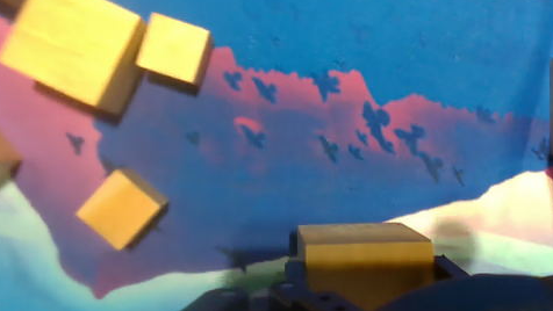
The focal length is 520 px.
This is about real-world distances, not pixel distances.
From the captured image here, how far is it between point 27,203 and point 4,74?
0.239ft

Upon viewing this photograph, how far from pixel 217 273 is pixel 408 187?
0.395 feet

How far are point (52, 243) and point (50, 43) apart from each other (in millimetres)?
114

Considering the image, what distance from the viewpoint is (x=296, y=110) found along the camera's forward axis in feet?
0.989

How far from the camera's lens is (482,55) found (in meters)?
0.307

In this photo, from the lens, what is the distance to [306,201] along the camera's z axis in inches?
11.91

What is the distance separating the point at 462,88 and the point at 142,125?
186 millimetres

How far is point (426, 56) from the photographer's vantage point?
1.002ft

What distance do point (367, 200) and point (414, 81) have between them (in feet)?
0.243

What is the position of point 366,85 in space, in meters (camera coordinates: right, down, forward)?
(0.052, -0.041, 0.304)

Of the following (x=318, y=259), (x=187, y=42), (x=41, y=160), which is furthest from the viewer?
(x=41, y=160)

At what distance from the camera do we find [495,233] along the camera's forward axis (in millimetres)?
309

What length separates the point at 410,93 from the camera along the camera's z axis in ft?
1.001

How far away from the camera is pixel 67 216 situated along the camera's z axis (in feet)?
0.969

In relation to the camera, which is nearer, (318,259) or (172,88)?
(318,259)

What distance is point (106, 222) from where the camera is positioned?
0.880 feet

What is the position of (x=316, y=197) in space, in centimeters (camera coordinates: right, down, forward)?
(2.3, 2.4, 30.3)

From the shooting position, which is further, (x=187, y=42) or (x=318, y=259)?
(x=187, y=42)

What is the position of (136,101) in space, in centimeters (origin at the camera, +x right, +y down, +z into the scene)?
(-7.9, -3.1, 29.7)

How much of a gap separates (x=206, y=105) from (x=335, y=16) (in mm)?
90

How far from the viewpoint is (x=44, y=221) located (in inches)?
11.60

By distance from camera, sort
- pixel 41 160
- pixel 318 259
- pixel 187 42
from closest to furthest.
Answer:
pixel 318 259 < pixel 187 42 < pixel 41 160
